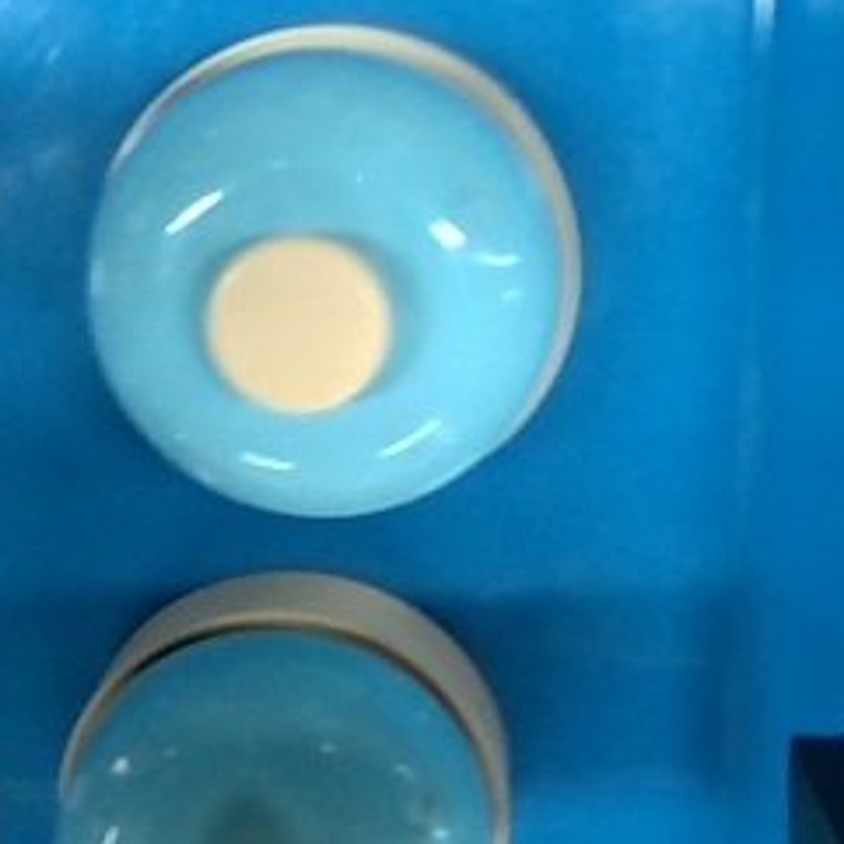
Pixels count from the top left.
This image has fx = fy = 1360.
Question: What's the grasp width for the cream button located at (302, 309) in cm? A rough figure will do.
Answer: roughly 2 cm

